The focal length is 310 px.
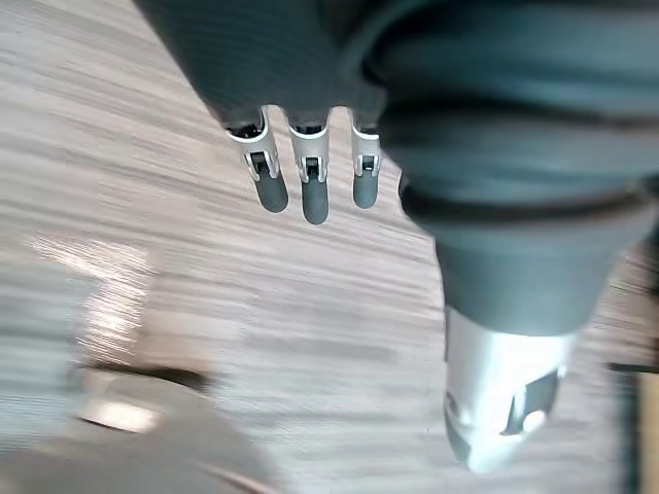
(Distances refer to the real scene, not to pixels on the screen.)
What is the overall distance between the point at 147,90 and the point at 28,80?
0.157 m

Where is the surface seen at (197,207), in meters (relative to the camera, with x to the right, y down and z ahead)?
(-0.234, -0.078, 0.512)

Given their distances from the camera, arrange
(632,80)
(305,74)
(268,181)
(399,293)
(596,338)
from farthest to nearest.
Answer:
(596,338) → (399,293) → (268,181) → (305,74) → (632,80)

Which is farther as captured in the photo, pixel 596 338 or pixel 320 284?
pixel 596 338

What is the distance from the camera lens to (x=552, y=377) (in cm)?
7.2

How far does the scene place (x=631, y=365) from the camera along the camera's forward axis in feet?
3.070

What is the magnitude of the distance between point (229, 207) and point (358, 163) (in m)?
0.430

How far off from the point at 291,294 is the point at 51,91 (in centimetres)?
47.8

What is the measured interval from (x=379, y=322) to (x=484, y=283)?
1.949 ft

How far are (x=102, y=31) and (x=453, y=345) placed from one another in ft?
2.316

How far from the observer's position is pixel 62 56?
472 millimetres

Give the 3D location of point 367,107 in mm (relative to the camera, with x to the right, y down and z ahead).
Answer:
(7, -37, 78)

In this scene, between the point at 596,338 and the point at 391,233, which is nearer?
the point at 391,233

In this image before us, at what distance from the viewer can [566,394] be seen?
0.858m

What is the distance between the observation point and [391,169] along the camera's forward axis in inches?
27.91

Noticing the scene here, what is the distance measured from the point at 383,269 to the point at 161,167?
1.468ft

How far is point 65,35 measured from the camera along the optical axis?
1.569 ft

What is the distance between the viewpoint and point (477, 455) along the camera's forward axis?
0.093 m

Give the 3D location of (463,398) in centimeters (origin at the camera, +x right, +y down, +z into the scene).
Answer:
(3.3, 3.9, 8.3)

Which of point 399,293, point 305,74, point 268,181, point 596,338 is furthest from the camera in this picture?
point 596,338

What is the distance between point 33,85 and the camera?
0.450 metres

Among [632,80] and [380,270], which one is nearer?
[632,80]

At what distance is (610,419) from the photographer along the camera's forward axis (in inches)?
36.07
